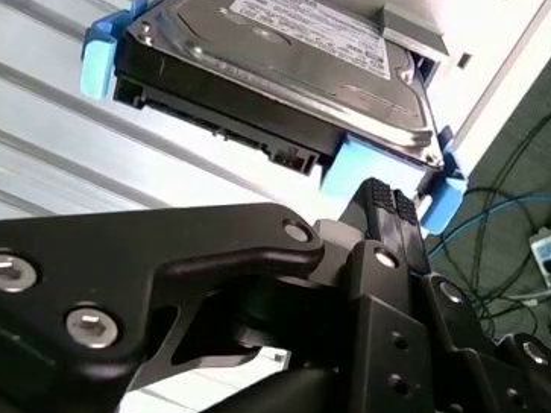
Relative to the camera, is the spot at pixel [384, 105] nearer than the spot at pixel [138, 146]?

yes

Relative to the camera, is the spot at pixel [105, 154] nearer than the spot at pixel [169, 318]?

no

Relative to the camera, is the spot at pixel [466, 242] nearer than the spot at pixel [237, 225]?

no

